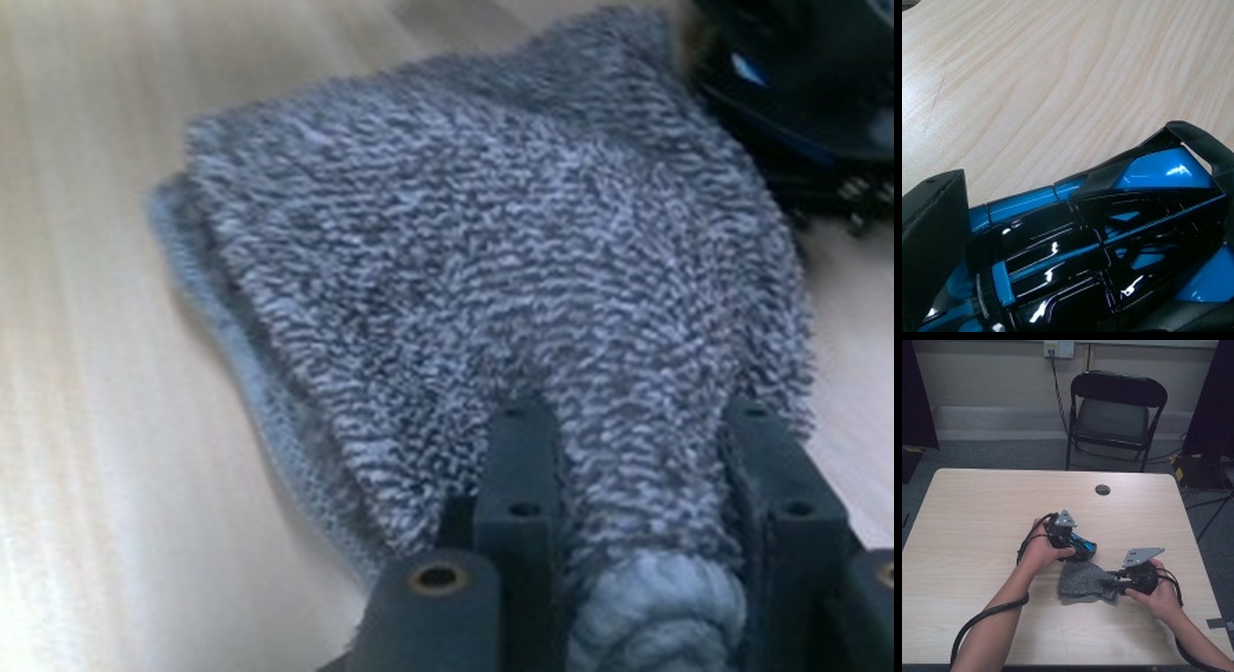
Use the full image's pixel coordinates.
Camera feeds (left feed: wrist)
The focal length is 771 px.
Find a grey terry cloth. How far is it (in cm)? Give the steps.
Location: (489, 252)
Edge pixels: (308, 508), (793, 245)
Size in the image = √((793 - 308)² + (508 - 245)²) = 552 px
Physical size ≈ 8.0 cm
Distance = focal length · physical size / size in the image = 771 · 8.0 / 552 = 11.2 cm
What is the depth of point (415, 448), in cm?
9.4
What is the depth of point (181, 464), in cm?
14.2
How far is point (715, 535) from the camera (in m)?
0.079
